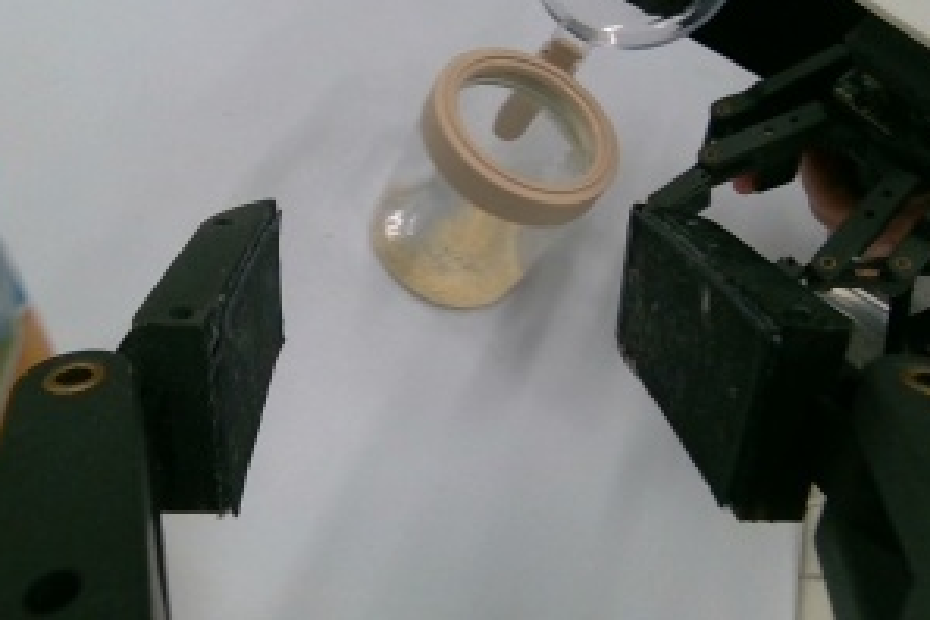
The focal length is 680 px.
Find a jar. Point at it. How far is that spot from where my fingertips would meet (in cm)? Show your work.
Where the fingertips would meet: at (446, 256), depth ≈ 11.2 cm
Jar: at (480, 189), depth ≈ 25.2 cm
Forward = object depth - fingertip depth = 25.2 - 11.2 = 14.0 cm
Right of the fingertips ≈ 2.5 cm
Down from the fingertips ≈ -2.2 cm
Straight-line distance = √(forward² + right² + down²) = √(14.0² + 2.5² + (-2.2)²) = 14.4 cm
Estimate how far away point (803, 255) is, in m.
0.41
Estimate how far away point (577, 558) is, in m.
0.28
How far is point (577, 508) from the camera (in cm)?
28.8
